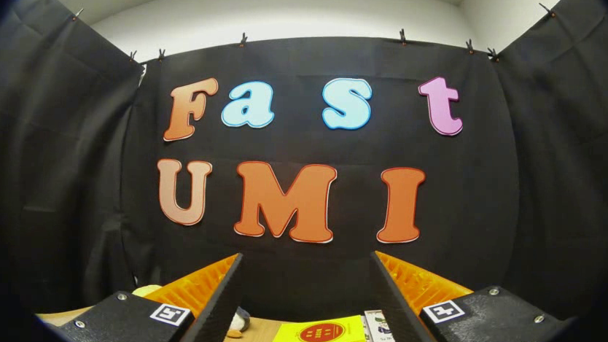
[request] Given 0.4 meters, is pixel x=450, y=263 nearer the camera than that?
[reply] no
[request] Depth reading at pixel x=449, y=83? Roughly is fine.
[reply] 0.83 meters
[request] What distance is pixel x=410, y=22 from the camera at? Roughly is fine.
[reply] 1.50 meters
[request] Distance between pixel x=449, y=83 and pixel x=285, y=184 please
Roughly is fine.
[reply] 0.85 meters
